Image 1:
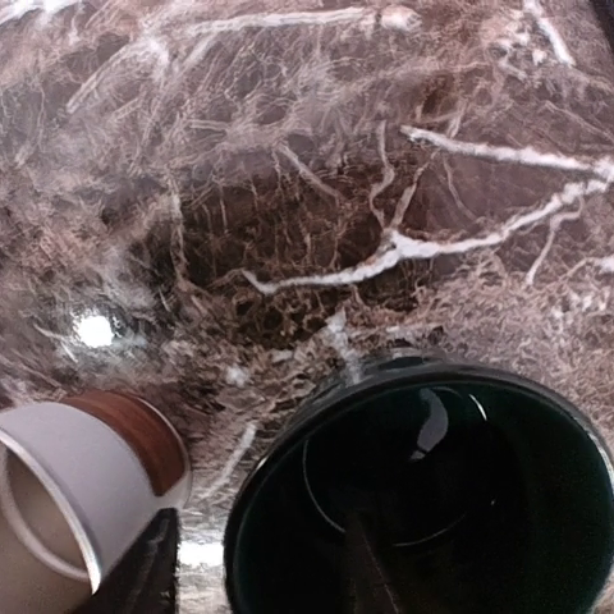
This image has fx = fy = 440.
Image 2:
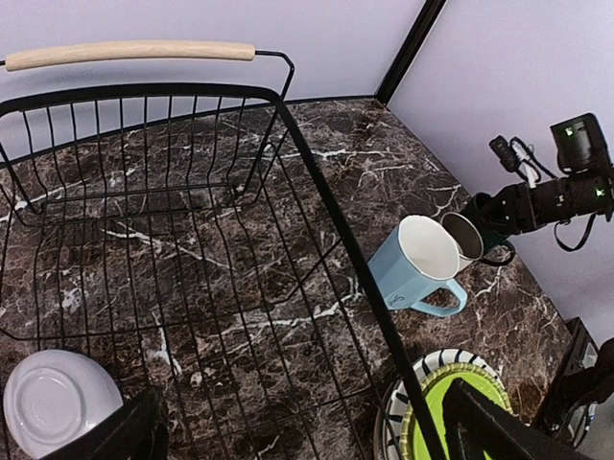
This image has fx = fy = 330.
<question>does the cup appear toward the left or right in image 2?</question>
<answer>Right</answer>
